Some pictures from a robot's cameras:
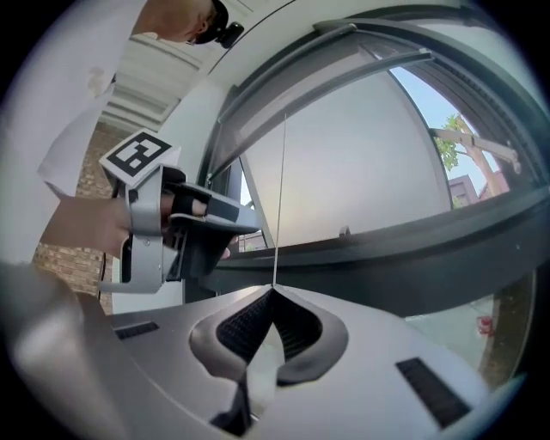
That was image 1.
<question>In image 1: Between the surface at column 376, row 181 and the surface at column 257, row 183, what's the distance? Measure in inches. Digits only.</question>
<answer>21.5</answer>
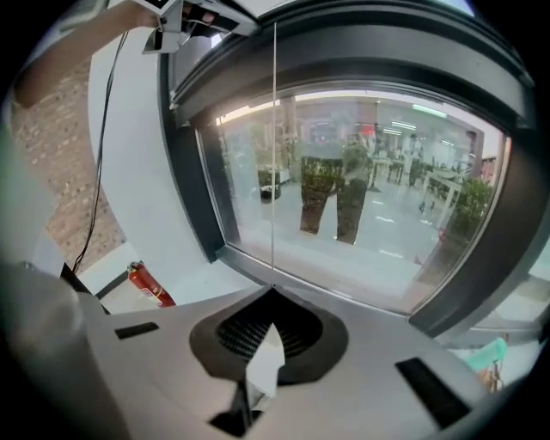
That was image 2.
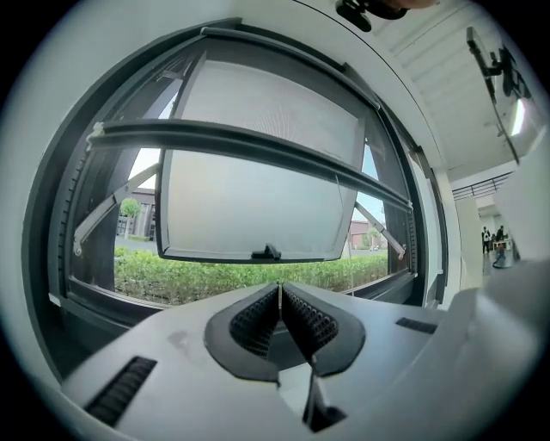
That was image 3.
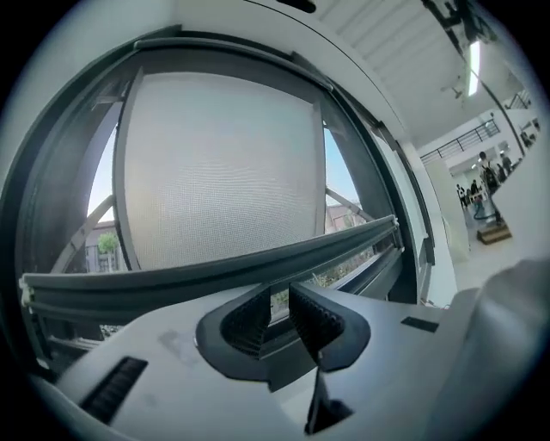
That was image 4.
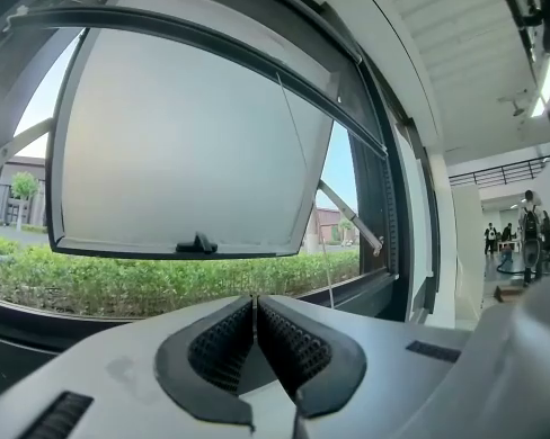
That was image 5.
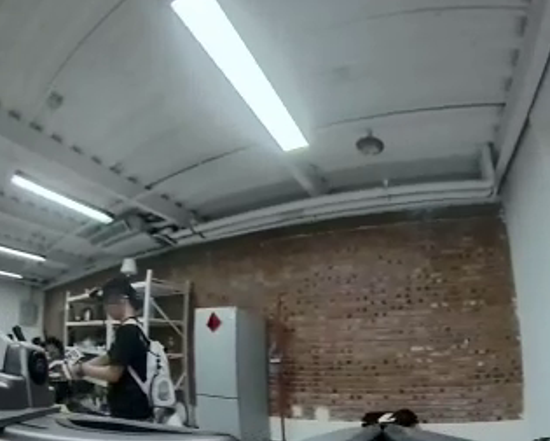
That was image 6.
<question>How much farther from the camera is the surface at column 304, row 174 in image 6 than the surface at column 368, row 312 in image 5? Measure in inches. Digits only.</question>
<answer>89.8</answer>
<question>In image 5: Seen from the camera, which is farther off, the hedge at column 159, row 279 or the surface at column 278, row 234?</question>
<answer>hedge at column 159, row 279</answer>
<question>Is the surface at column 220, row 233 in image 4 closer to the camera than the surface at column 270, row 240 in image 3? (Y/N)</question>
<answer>Y</answer>
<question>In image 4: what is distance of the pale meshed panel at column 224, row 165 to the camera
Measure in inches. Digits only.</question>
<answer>15.6</answer>
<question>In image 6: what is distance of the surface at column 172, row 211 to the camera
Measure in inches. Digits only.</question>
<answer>141.2</answer>
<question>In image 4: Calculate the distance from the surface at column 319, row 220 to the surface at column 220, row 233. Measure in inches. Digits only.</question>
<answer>17.6</answer>
